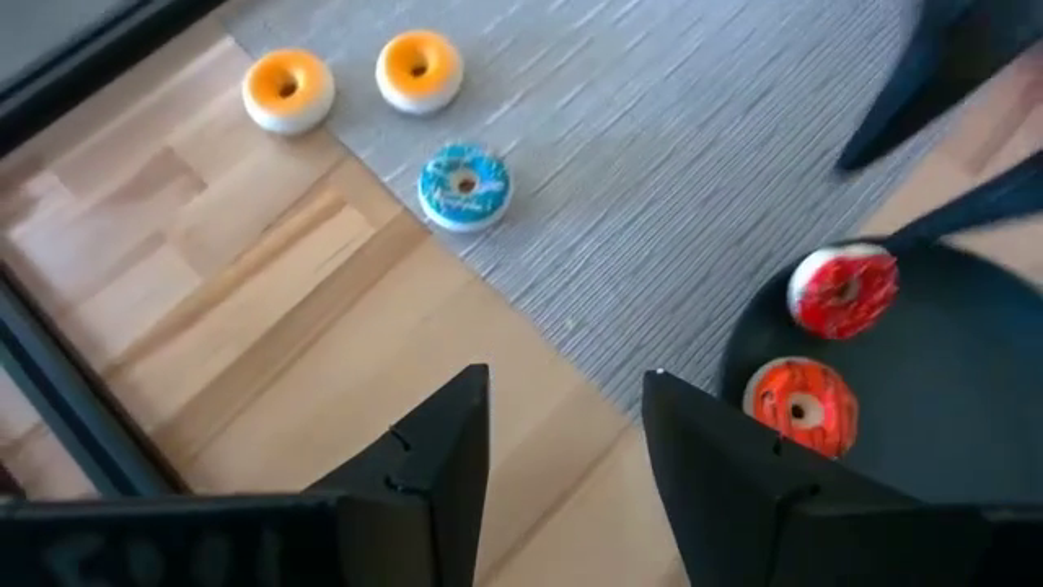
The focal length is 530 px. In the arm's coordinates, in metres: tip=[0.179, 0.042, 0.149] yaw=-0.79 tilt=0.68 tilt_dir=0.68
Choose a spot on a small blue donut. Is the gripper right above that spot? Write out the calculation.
Small blue donut: pixel (465, 178)
Where the gripper would land: (521, 442)
Gap right in the picture ≈ -0.032 m
Gap up in the picture ≈ 0.136 m
Picture right, in the arm's axes = (cos(yaw), sin(yaw)) = (cos(-0.79), sin(-0.79)) = (0.704, -0.710)
Picture up, in the arm's axes = (-sin(yaw), cos(yaw)) = (0.710, 0.704)
Move = gap right × picture right + gap up × picture up = -0.032 × (0.704, -0.710) + 0.136 × (0.710, 0.704) = (0.074, 0.118) m
New position = tip + move = (0.179, 0.042) + (0.074, 0.118) = (0.253, 0.160) m
Length of the move = √(0.074² + 0.118²) = 0.139 m
Lined up (within 0.02 m)? 0.139 ≥ 0.02, so no
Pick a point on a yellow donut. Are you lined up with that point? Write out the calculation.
Yellow donut: pixel (287, 83)
Where the gripper would land: (521, 442)
Gap right in the picture ≈ -0.138 m
Gap up in the picture ≈ 0.200 m
Picture right, in the arm's axes = (cos(yaw), sin(yaw)) = (cos(-0.79), sin(-0.79)) = (0.704, -0.710)
Picture up, in the arm's axes = (-sin(yaw), cos(yaw)) = (0.710, 0.704)
Move = gap right × picture right + gap up × picture up = -0.138 × (0.704, -0.710) + 0.200 × (0.710, 0.704) = (0.045, 0.239) m
New position = tip + move = (0.179, 0.042) + (0.045, 0.239) = (0.224, 0.281) m
Length of the move = √(0.045² + 0.239²) = 0.243 m
Lined up (within 0.02 m)? 0.243 ≥ 0.02, so no
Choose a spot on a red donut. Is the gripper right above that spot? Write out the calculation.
Red donut: pixel (844, 278)
Where the gripper would land: (521, 442)
Gap right in the picture ≈ 0.151 m
Gap up in the picture ≈ 0.071 m
Picture right, in the arm's axes = (cos(yaw), sin(yaw)) = (cos(-0.79), sin(-0.79)) = (0.704, -0.710)
Picture up, in the arm's axes = (-sin(yaw), cos(yaw)) = (0.710, 0.704)
Move = gap right × picture right + gap up × picture up = 0.151 × (0.704, -0.710) + 0.071 × (0.710, 0.704) = (0.157, -0.057) m
New position = tip + move = (0.179, 0.042) + (0.157, -0.057) = (0.336, -0.015) m
Length of the move = √(0.157² + (-0.057)²) = 0.167 m
Lined up (within 0.02 m)? 0.167 ≥ 0.02, so no
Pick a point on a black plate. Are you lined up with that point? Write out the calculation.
Black plate: pixel (939, 369)
Where the gripper would land: (521, 442)
Gap right in the picture ≈ 0.237 m
Gap up in the picture ≈ 0.039 m
Picture right, in the arm's axes = (cos(yaw), sin(yaw)) = (cos(-0.79), sin(-0.79)) = (0.704, -0.710)
Picture up, in the arm's axes = (-sin(yaw), cos(yaw)) = (0.710, 0.704)
Move = gap right × picture right + gap up × picture up = 0.237 × (0.704, -0.710) + 0.039 × (0.710, 0.704) = (0.195, -0.141) m
New position = tip + move = (0.179, 0.042) + (0.195, -0.141) = (0.374, -0.099) m
Length of the move = √(0.195² + (-0.141)²) = 0.241 m
Lined up (within 0.02 m)? 0.241 ≥ 0.02, so no
